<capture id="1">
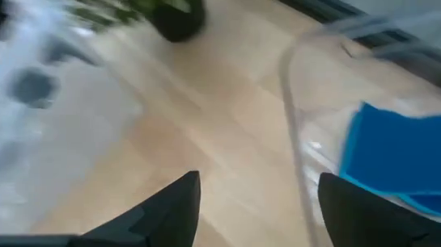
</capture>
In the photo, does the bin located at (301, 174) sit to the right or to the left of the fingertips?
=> right
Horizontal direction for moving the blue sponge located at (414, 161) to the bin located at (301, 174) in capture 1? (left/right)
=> left
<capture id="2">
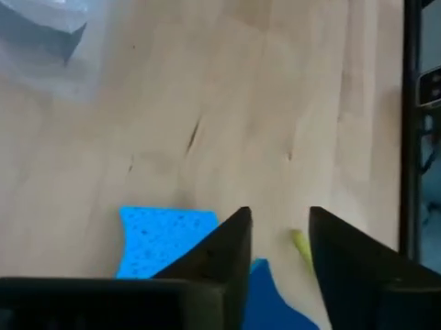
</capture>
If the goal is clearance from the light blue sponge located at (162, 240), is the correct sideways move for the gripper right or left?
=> right
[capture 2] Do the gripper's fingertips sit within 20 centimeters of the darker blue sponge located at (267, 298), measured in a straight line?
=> Yes
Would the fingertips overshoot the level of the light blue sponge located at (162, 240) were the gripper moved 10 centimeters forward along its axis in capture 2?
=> Yes
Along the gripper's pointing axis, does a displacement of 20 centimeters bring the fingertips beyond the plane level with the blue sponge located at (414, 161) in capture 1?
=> Yes
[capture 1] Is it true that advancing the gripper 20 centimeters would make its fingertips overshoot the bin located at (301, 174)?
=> Yes
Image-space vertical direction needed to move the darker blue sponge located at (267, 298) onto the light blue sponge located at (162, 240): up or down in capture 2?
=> up
